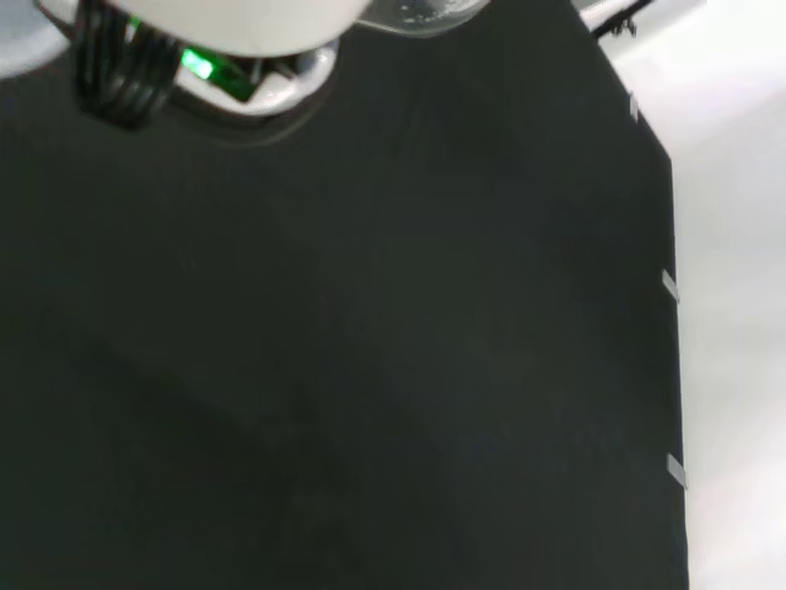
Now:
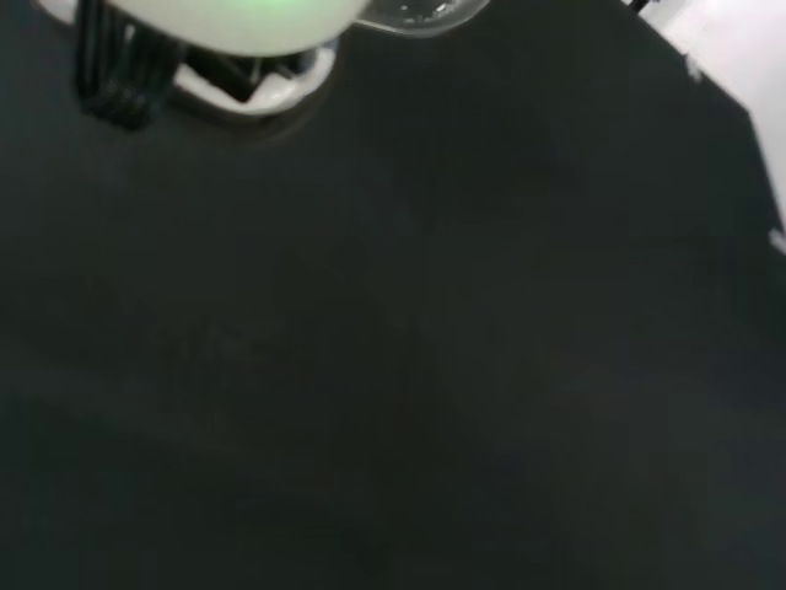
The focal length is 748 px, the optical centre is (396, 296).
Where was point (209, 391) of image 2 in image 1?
[165, 304]
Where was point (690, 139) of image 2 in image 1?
[616, 171]
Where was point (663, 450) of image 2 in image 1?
[540, 443]
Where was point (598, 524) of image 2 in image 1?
[476, 496]
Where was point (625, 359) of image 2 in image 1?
[525, 357]
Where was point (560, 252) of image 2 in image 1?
[491, 248]
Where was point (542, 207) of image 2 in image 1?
[483, 202]
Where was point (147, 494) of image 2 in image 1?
[95, 388]
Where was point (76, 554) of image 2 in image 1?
[21, 431]
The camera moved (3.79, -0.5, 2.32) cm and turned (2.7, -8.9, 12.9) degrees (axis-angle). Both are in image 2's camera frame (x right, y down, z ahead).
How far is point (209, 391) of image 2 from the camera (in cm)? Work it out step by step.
Same point in image 1: (165, 304)
Lens distortion: small
Corrected for the turn = (165, 304) rotated by (-2.7, 8.9, -12.9) degrees = (297, 375)
Disparity in x = 297 - 209 = 88 px
Pixels from centre = 297 - 396 = -99 px
Depth = (focal length × move right - pixels from centre × move ahead) / disparity = (748 × 3.79 - (-99) × 2.32) / 88 = (2834.92 - (-229.68)) / 88 = 3064.6 / 88 = 34.8 cm
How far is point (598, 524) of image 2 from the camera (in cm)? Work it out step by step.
Same point in image 1: (476, 496)
Lens distortion: small
Corrected for the turn = (476, 496) rotated by (-2.7, 8.9, -12.9) degrees = (647, 504)
Disparity in x = 647 - 598 = 49 px
Pixels from centre = 647 - 396 = 251 px
Depth = (focal length × move right - pixels from centre × move ahead) / disparity = (748 × 3.79 - 251 × 2.32) / 49 = (2834.92 - 582.32) / 49 = 2252.6 / 49 = 46.0 cm
